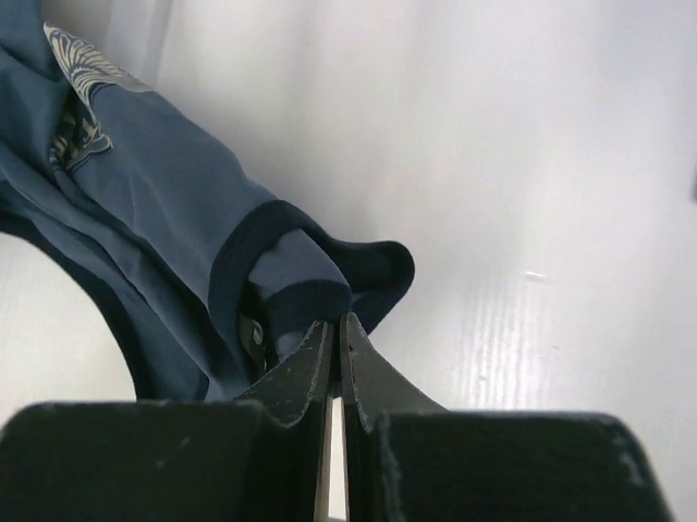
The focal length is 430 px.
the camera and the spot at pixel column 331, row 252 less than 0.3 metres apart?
Yes.
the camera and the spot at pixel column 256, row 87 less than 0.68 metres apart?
Yes.
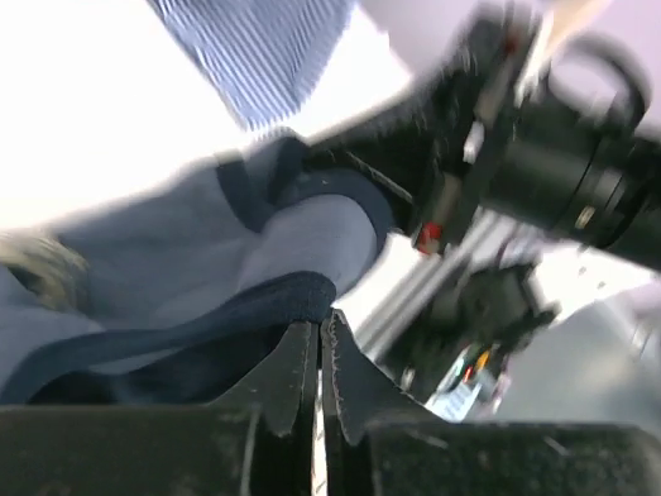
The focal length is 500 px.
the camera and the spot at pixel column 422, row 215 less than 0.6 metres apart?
Yes.
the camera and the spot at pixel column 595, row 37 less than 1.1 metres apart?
Yes.
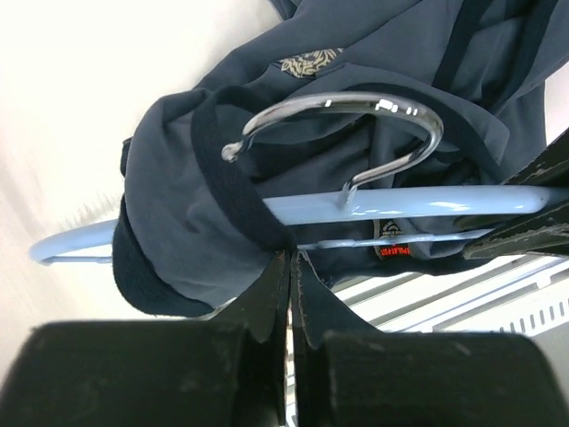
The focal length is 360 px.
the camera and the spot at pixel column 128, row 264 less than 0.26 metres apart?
Yes.
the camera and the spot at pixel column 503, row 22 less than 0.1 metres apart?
No.
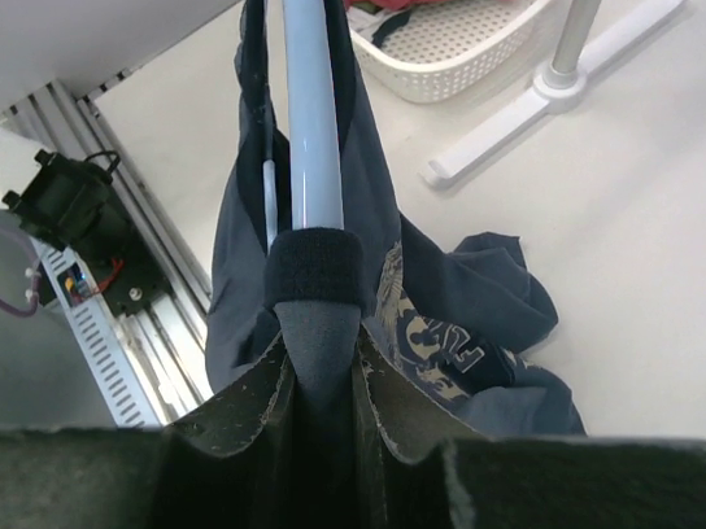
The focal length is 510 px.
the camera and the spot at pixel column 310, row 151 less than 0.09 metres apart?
No.
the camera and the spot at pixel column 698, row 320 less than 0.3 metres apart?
No.
